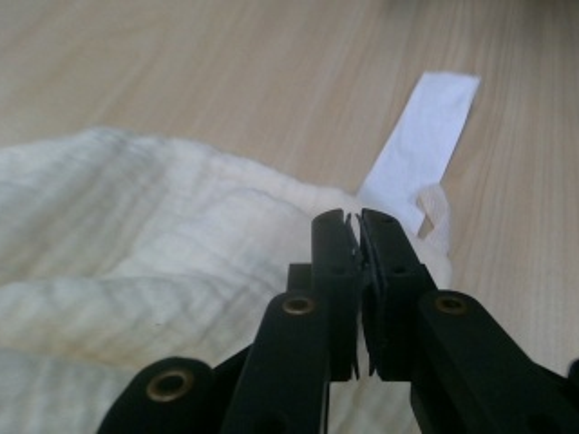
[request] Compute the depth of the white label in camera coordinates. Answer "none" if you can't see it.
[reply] 7 inches, roughly.
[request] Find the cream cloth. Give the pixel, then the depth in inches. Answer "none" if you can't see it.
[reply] (x=113, y=245), 6 inches
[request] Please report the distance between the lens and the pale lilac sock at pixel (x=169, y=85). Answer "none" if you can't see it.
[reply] none
